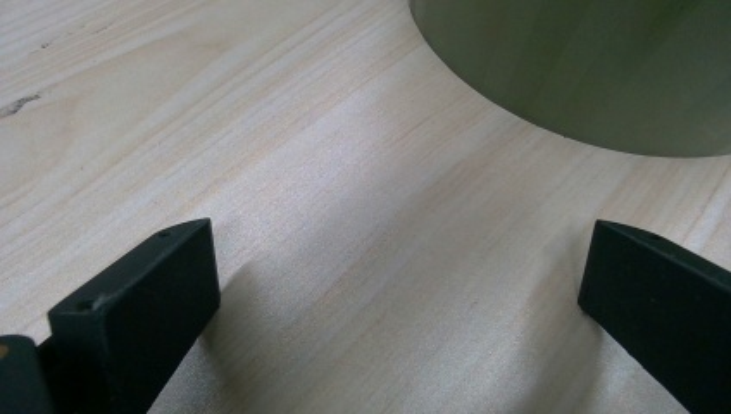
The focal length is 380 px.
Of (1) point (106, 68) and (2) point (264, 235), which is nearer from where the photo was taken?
(2) point (264, 235)

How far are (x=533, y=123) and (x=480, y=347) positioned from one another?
0.246 feet

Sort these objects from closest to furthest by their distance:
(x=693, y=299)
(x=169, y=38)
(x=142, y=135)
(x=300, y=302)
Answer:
(x=693, y=299)
(x=300, y=302)
(x=142, y=135)
(x=169, y=38)

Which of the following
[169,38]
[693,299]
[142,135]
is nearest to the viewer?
[693,299]

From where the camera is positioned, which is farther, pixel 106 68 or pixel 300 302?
pixel 106 68

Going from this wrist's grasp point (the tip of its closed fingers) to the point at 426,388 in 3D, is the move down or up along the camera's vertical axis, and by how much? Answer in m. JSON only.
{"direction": "down", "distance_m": 0.036}

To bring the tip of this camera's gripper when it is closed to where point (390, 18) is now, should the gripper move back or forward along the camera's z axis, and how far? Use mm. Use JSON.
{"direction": "forward", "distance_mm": 33}

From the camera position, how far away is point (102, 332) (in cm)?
5.2

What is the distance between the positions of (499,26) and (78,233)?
0.134 meters

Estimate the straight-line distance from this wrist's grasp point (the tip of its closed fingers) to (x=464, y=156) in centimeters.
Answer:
3.2

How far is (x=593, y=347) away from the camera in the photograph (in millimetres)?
93

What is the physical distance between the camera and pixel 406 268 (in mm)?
102

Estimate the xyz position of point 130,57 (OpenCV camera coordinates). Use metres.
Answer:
(-0.087, -0.055, 0.137)

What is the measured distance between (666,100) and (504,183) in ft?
0.151

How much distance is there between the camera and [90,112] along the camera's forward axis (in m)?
0.126

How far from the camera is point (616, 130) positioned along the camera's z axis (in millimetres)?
112

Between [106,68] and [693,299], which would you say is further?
[106,68]

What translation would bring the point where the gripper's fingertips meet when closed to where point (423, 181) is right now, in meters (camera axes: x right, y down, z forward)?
(0.008, -0.015, 0.000)

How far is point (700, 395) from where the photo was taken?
6.2cm

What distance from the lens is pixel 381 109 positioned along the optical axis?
0.126m

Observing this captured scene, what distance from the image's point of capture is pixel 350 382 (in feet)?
0.292

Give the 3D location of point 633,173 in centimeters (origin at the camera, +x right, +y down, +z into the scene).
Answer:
(8.3, -1.1, 11.5)

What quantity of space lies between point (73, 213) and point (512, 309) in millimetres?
127

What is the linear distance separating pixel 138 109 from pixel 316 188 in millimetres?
70

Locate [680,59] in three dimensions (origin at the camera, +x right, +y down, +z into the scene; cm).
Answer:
(7.5, -3.5, 8.9)

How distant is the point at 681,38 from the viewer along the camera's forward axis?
8.5cm

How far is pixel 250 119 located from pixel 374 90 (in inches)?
1.71
